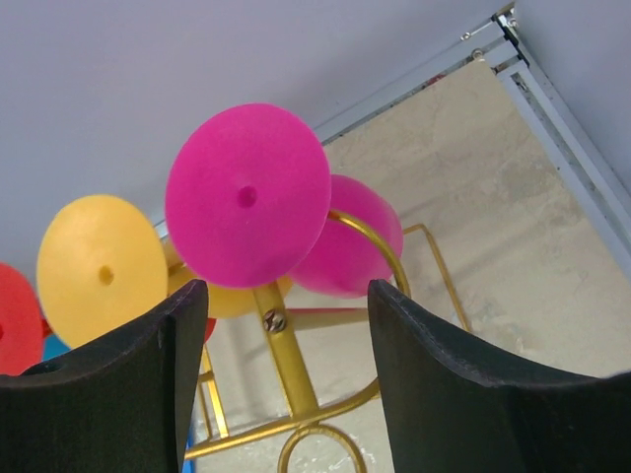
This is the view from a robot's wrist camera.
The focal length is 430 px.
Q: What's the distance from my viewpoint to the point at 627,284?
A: 416 millimeters.
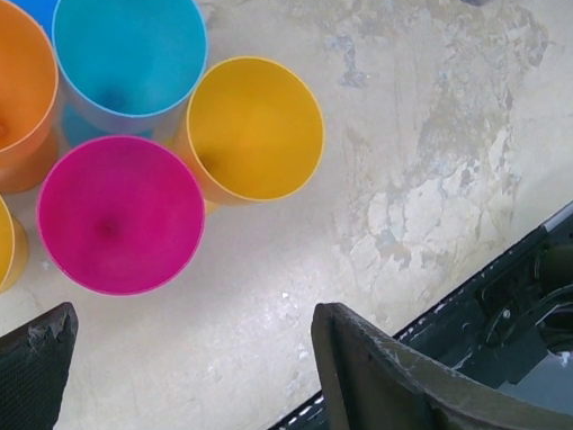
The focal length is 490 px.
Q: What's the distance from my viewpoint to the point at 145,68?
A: 327 millimeters.
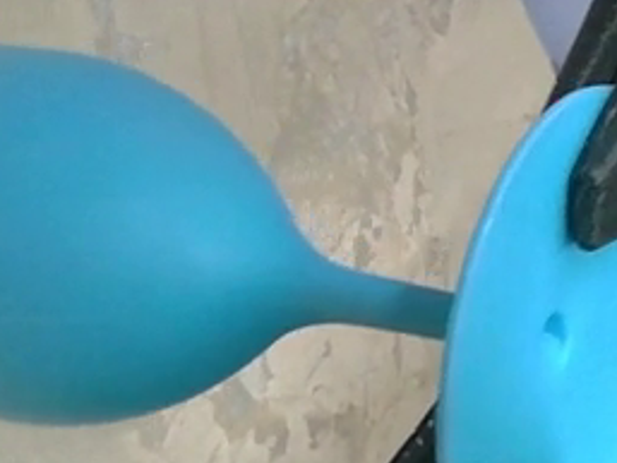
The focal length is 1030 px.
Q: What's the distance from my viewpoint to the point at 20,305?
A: 184 millimeters.
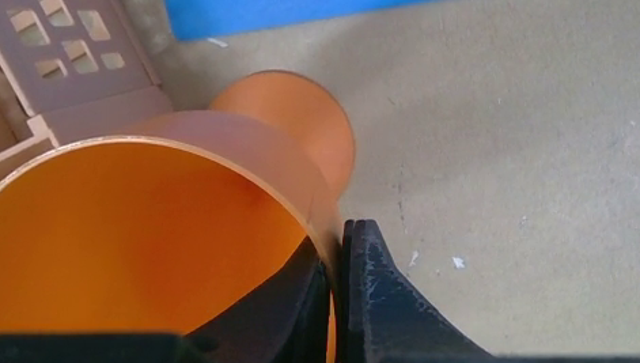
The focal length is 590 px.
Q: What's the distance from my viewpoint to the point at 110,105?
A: 246 millimeters.
